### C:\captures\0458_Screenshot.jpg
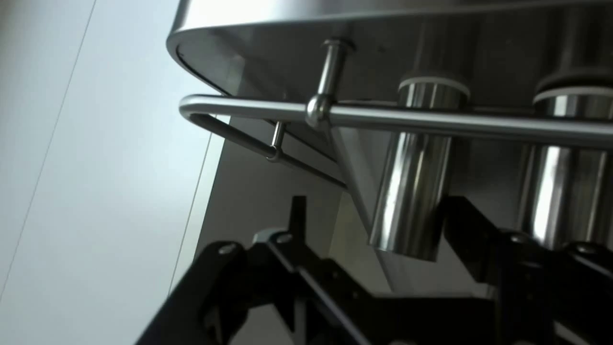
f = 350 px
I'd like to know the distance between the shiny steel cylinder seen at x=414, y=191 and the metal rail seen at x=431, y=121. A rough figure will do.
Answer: Approximately 4 centimeters
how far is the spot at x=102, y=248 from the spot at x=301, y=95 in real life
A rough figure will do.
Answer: Approximately 31 centimeters
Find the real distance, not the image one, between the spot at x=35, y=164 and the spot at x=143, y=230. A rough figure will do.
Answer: Approximately 25 centimeters
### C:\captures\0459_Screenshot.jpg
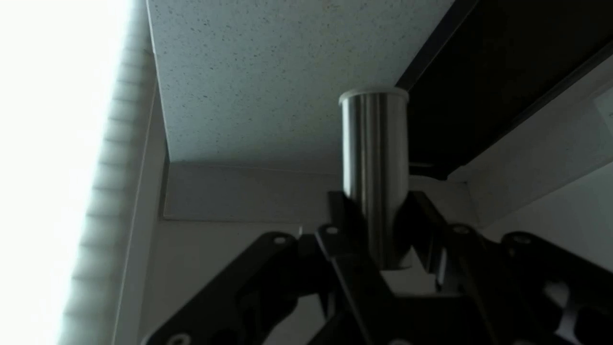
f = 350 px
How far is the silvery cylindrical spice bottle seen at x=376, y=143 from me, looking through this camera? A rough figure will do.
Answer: Approximately 15 centimeters
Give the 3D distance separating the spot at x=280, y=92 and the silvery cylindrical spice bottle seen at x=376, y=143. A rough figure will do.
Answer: Approximately 35 centimeters
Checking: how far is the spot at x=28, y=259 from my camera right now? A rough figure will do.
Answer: Approximately 58 centimeters
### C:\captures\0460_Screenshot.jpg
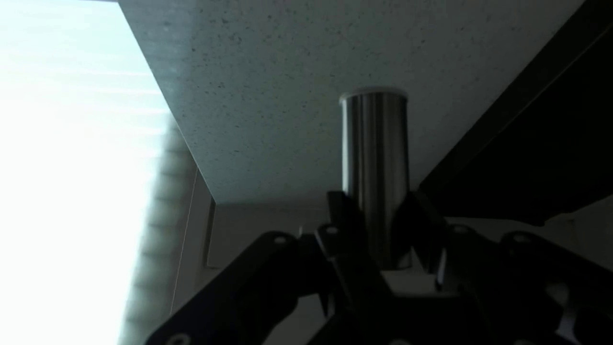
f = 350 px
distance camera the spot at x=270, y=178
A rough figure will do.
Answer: Approximately 49 centimeters
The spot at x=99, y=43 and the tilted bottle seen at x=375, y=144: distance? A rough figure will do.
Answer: Approximately 88 centimeters
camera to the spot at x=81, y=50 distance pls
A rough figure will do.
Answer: Approximately 80 centimeters
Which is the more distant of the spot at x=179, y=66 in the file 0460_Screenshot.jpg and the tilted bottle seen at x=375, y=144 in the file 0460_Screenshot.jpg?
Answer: The spot at x=179, y=66 in the file 0460_Screenshot.jpg
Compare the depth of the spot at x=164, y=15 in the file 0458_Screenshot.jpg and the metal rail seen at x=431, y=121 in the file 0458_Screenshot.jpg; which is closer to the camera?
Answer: The metal rail seen at x=431, y=121 in the file 0458_Screenshot.jpg
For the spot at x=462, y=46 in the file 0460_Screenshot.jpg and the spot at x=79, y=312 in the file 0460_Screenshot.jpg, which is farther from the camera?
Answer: The spot at x=79, y=312 in the file 0460_Screenshot.jpg
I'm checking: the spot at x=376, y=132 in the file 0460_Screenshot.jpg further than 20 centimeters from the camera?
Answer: Nope
